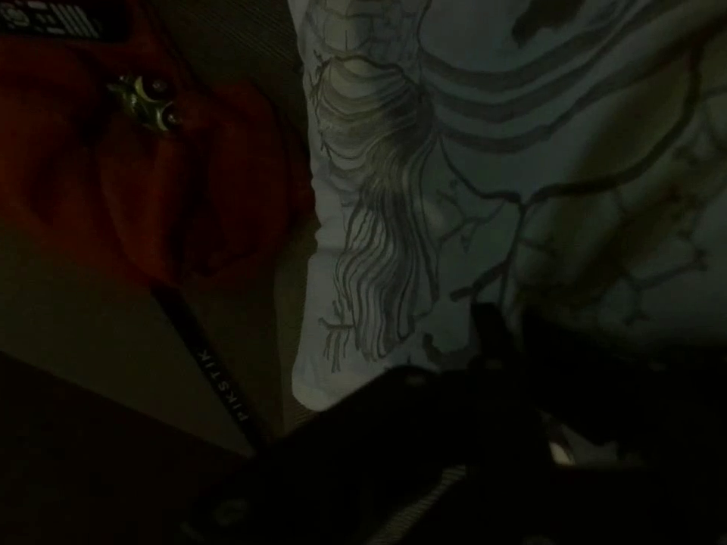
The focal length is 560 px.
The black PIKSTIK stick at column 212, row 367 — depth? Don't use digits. Eighty-five centimetres.
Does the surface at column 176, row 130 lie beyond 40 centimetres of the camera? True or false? True.
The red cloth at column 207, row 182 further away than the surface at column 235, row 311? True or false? False.
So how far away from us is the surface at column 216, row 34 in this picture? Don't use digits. Sixty centimetres.
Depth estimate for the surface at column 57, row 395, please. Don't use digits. Ninety centimetres.
